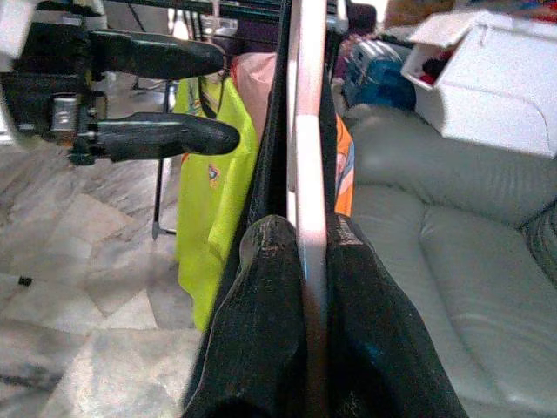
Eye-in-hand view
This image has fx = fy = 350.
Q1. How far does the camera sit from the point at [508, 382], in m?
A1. 0.522 m

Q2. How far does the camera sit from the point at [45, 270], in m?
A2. 1.113 m

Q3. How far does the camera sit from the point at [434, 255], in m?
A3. 0.763 m

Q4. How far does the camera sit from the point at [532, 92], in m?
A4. 0.848 m

